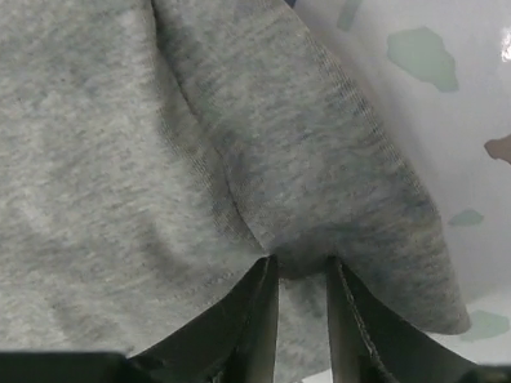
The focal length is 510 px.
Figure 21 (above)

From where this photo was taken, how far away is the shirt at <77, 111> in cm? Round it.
14
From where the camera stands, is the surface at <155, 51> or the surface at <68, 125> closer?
surface at <155, 51>
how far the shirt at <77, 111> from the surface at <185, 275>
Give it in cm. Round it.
6
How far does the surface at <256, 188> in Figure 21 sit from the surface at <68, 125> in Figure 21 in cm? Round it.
6
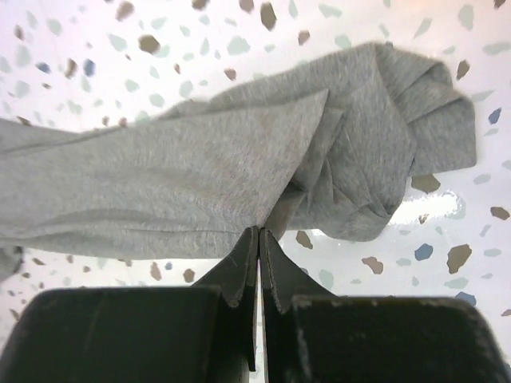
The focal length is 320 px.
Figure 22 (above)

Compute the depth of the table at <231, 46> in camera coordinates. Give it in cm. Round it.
26
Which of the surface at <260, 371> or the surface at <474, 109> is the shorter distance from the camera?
surface at <260, 371>
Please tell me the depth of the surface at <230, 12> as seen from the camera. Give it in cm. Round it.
26
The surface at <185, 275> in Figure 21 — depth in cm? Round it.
16
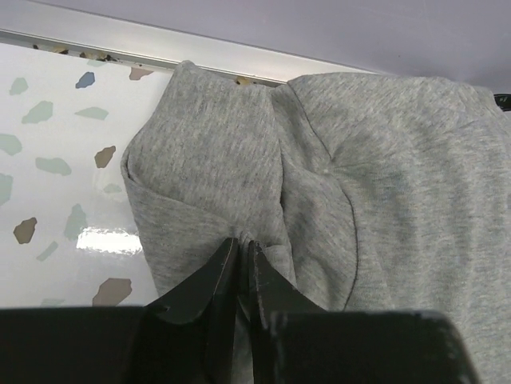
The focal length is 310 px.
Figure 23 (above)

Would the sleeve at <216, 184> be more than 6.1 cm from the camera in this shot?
yes
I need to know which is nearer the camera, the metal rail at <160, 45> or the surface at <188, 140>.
surface at <188, 140>
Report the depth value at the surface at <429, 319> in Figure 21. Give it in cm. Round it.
14
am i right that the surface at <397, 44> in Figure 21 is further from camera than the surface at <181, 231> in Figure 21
no
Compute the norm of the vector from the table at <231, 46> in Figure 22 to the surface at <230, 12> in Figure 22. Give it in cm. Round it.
3
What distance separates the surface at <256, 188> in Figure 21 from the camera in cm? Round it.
14
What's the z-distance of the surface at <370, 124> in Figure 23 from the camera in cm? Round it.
16
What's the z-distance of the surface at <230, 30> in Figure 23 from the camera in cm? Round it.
18
